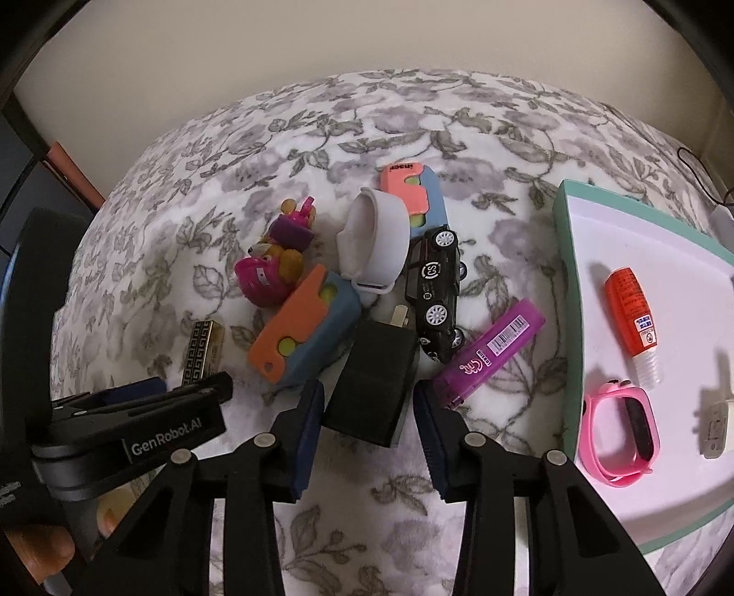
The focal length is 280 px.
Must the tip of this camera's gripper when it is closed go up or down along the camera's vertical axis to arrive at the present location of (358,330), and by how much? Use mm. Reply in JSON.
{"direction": "up", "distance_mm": 30}

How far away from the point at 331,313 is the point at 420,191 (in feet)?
0.33

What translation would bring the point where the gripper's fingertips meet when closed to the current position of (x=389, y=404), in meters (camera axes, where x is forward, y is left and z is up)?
(-0.025, -0.008, 0.002)

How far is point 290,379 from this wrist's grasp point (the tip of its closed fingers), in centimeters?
4.3

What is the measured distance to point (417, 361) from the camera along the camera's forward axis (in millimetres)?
128

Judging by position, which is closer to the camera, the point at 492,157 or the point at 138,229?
the point at 492,157

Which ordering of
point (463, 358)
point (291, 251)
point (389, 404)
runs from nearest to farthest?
1. point (389, 404)
2. point (463, 358)
3. point (291, 251)

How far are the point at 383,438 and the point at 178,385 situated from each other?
0.16 meters

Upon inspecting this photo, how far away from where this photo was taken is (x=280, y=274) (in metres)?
0.16

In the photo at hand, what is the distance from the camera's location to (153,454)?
0.229 ft

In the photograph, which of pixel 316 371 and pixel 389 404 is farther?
pixel 316 371

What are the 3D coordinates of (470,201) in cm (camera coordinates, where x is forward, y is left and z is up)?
(18.2, -7.5, 8.2)

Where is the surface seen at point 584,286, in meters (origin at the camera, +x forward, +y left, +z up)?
(0.139, -0.139, 0.018)

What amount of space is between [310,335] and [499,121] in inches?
10.95

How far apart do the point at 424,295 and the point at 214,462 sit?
0.362 ft

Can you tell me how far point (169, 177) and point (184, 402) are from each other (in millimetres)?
421

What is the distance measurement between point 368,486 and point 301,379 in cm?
6.8

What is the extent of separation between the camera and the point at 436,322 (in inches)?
4.77

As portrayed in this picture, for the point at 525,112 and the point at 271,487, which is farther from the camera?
the point at 525,112

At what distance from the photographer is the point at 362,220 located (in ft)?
0.57

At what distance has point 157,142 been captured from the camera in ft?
1.57

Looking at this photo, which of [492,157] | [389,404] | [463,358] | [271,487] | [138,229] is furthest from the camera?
[138,229]

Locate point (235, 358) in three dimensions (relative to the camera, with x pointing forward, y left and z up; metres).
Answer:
(0.172, 0.087, -0.029)

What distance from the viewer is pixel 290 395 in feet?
0.51

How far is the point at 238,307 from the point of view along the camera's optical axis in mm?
188

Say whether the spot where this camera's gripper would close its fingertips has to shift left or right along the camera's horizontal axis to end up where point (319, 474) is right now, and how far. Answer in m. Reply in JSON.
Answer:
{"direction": "left", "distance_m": 0.026}

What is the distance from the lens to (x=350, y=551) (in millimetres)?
112
